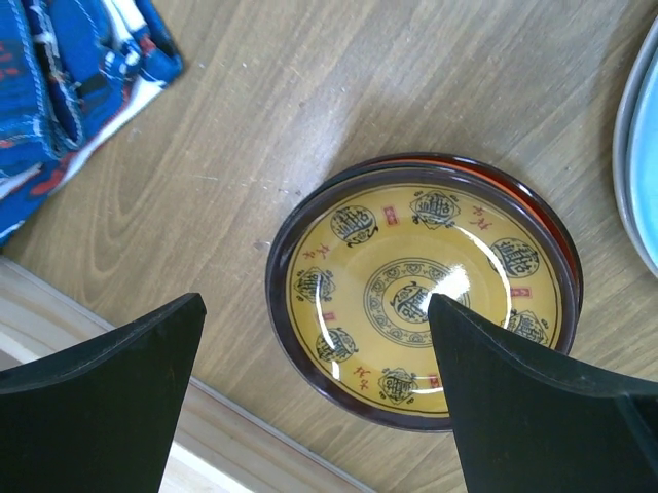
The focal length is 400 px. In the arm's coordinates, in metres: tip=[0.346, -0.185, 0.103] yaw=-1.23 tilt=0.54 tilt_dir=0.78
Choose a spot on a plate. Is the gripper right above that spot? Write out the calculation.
Plate: at (392, 235)
Going straight down, the gripper lands at: (350, 241)
Offset right in the picture ≈ 0.021 m
Offset up in the picture ≈ 0.005 m
Picture right, in the arm's axes = (cos(yaw), sin(yaw)) = (cos(-1.23), sin(-1.23)) = (0.334, -0.942)
Picture up, in the arm's axes = (-sin(yaw), cos(yaw)) = (0.942, 0.334)
Move = offset right × picture right + offset up × picture up = 0.021 × (0.334, -0.942) + 0.005 × (0.942, 0.334) = (0.012, -0.018) m
Goal = tip + move = (0.346, -0.185) + (0.012, -0.018) = (0.358, -0.203) m
Distance to move = √(0.012² + (-0.018)²) = 0.022 m
Lined up (within 0.02 m)? 0.022 ≥ 0.02, so no
